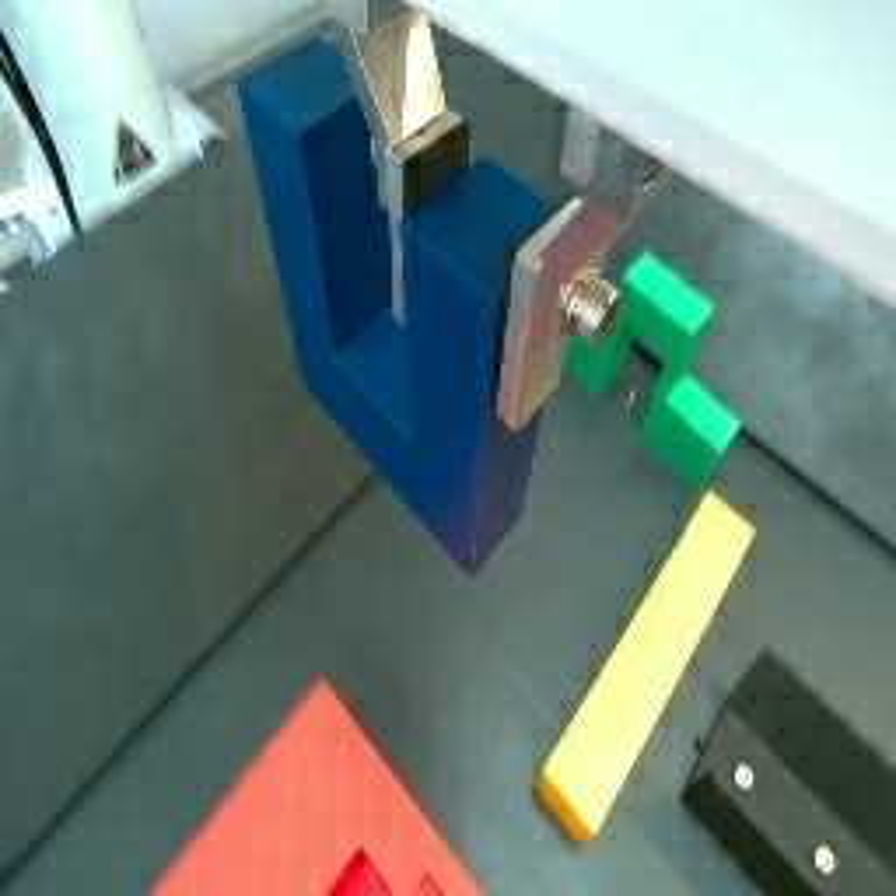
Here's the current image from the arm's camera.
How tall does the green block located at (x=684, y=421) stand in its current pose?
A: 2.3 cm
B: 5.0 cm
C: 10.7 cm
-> B
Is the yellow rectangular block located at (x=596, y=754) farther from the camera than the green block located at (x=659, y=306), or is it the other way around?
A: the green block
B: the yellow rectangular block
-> A
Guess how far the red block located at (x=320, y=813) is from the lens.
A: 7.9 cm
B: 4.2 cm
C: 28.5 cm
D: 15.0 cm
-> C
